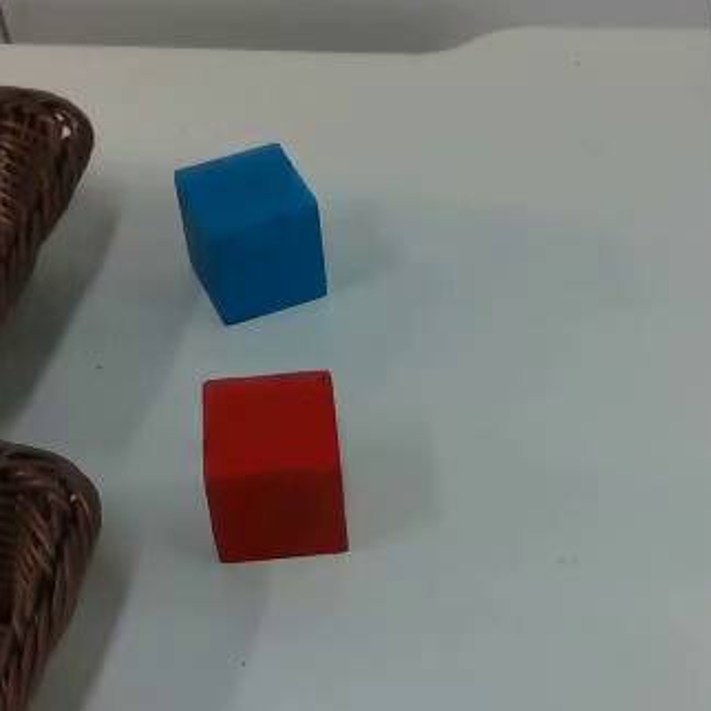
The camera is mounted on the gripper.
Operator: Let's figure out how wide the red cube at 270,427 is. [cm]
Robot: 4.6 cm or so.
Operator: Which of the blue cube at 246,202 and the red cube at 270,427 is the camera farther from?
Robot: I think the blue cube.
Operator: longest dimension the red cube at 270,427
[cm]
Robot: It's 6.6 cm long.
